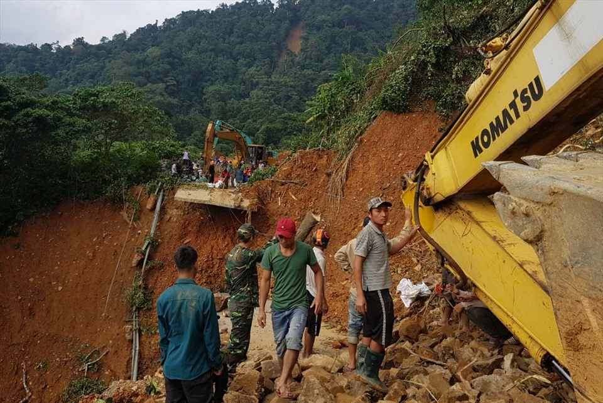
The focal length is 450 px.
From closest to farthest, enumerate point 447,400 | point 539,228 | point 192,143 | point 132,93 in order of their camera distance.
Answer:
point 539,228 → point 447,400 → point 132,93 → point 192,143

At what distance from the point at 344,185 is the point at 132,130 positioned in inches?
333

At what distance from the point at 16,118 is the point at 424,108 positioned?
990 centimetres

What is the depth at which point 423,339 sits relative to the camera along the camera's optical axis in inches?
193

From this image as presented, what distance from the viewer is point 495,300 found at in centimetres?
280

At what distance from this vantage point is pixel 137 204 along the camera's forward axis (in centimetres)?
1238

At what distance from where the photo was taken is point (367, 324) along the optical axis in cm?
384

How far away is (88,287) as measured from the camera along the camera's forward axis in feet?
36.7

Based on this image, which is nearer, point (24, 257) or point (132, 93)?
point (24, 257)

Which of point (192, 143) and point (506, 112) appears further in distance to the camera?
point (192, 143)

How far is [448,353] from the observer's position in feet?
14.1

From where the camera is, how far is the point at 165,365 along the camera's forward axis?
3131 millimetres

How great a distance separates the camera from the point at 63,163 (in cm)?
1270

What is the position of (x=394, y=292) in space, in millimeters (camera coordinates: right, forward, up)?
(1603, 7789, -1581)

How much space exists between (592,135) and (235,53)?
232 feet

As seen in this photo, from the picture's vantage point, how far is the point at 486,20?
1119 cm

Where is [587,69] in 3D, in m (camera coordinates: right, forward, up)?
(1.26, 1.98, 0.58)

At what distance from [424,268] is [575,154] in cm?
624

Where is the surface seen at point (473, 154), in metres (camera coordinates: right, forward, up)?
(1.13, 2.96, 0.31)

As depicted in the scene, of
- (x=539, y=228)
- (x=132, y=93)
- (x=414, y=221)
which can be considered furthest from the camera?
(x=132, y=93)

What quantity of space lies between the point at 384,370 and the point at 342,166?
7.31m

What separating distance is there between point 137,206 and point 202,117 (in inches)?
1456

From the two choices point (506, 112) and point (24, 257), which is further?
point (24, 257)
